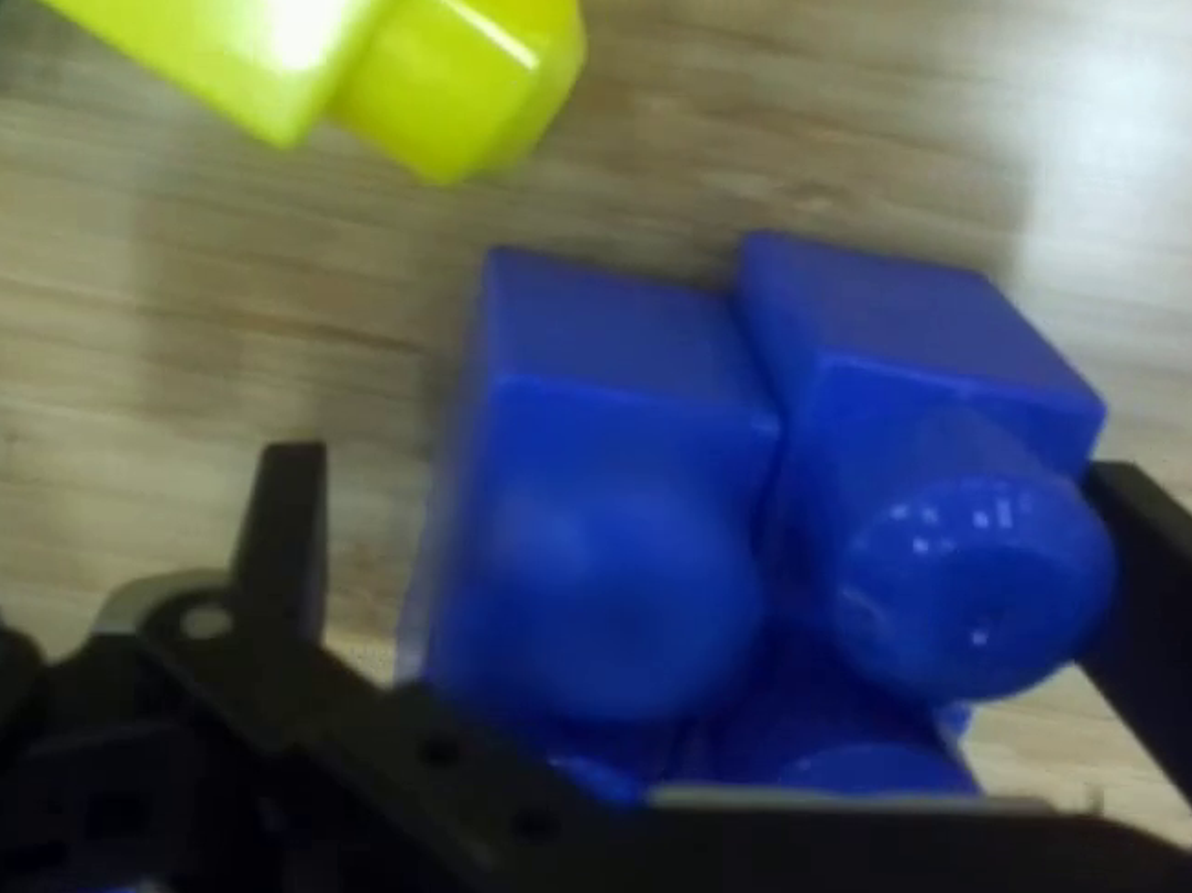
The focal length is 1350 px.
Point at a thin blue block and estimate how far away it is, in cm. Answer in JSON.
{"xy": [936, 547], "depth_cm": 12.5}
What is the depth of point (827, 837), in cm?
9.3
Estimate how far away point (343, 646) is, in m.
0.200
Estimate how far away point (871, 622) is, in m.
0.128
